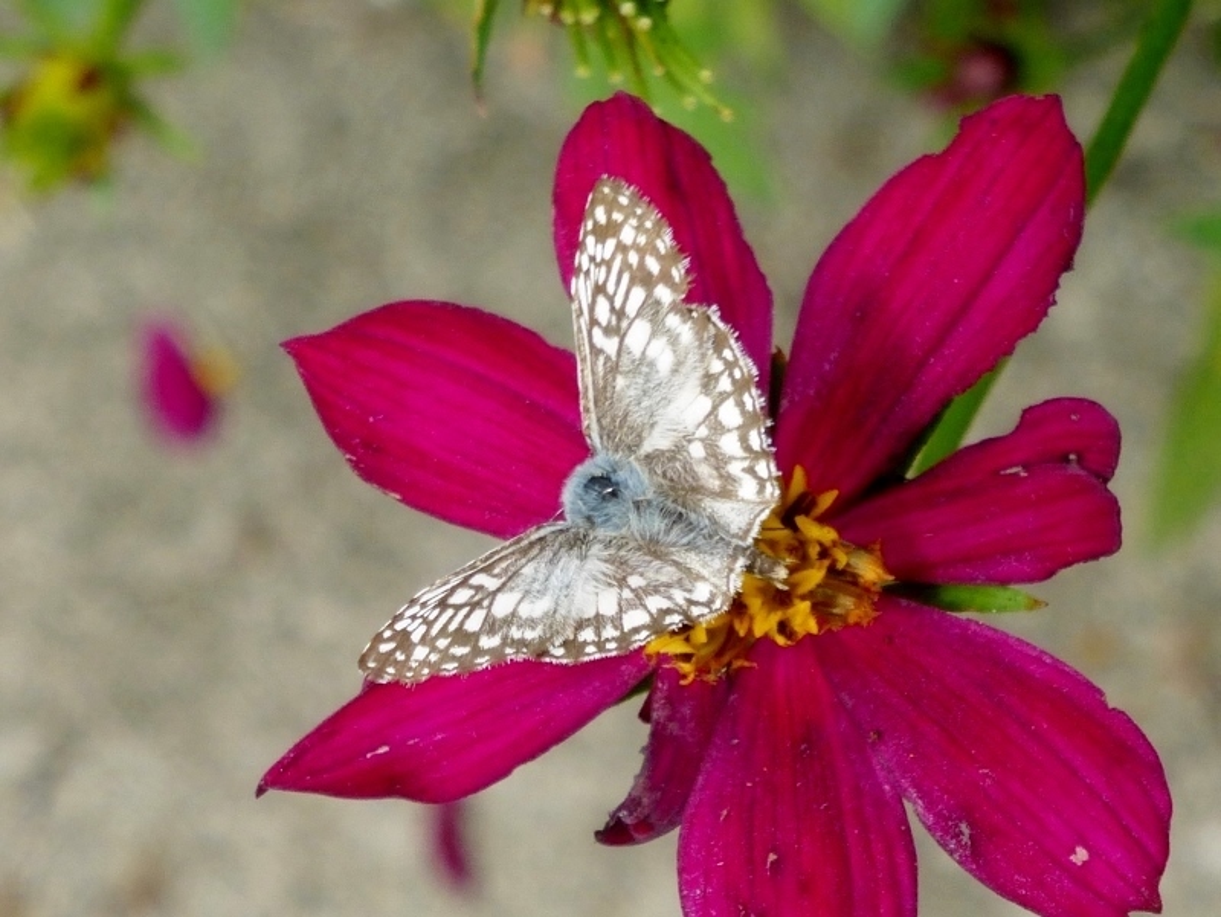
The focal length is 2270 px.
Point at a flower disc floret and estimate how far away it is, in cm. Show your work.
Position in the image: (789, 601)
Edges: (679, 672), (875, 543)
Apparent span = sqrt((875 - 679)**2 + (672 - 543)**2) = 235 px
Actual span ~ 1.2 cm
Distance from the camera = focal length * actual span / apparent span = 2270 * 1.2 / 235 = 11.6 cm
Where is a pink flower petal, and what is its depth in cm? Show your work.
Position in the image: (930, 290)
Edges: (786, 470), (1061, 113)
Apparent span = sqrt((1061 - 786)**2 + (470 - 113)**2) = 451 px
Actual span ~ 2.4 cm
Distance from the camera = focal length * actual span / apparent span = 2270 * 2.4 / 451 = 12.1 cm
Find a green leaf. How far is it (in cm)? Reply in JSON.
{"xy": [968, 597], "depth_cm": 11.8}
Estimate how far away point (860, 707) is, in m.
0.123
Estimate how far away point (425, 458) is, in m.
0.126
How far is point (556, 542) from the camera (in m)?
0.116
